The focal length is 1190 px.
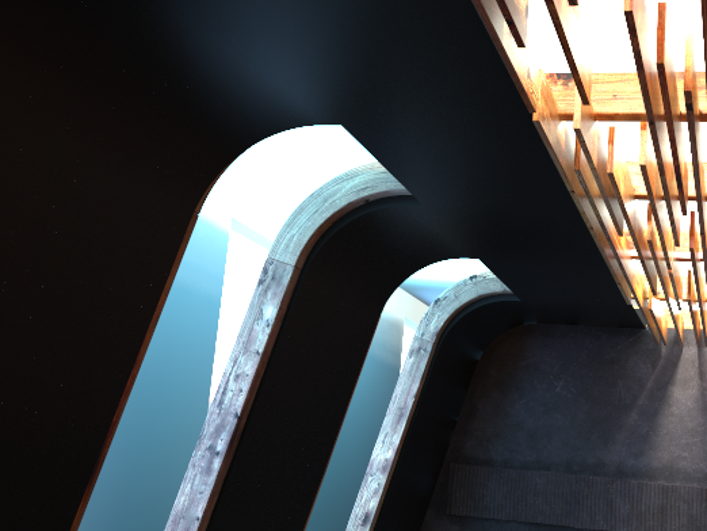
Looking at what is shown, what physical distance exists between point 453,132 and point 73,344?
1.78 metres

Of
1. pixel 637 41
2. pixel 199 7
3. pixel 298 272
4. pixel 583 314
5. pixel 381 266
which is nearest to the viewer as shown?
pixel 637 41

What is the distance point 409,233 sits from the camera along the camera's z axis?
7.18 meters

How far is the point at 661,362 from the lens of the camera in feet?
35.0

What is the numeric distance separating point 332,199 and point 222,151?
4.96 ft

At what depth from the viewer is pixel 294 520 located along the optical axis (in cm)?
772

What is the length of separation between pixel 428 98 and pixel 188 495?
288 cm

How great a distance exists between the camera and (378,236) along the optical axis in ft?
23.1

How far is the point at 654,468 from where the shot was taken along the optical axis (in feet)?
34.6

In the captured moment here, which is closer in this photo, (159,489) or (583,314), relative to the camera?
(159,489)

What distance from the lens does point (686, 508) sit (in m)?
10.4

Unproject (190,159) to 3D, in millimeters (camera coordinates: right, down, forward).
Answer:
(-684, -447, 4964)

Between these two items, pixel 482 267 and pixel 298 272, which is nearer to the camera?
pixel 298 272

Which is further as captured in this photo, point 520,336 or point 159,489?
point 520,336

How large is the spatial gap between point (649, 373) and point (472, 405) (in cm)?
163

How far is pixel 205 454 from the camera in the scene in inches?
255

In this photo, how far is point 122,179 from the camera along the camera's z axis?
15.2ft

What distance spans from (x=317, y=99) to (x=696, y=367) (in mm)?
6808

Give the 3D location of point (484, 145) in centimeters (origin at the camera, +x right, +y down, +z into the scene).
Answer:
(58, -53, 520)

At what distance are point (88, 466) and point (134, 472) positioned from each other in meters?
2.37

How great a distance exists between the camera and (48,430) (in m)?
4.71

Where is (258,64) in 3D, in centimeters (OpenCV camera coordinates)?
(-36, -75, 441)

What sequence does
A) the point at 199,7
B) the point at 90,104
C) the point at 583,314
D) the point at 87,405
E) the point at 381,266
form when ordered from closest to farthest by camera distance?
the point at 199,7, the point at 90,104, the point at 87,405, the point at 381,266, the point at 583,314
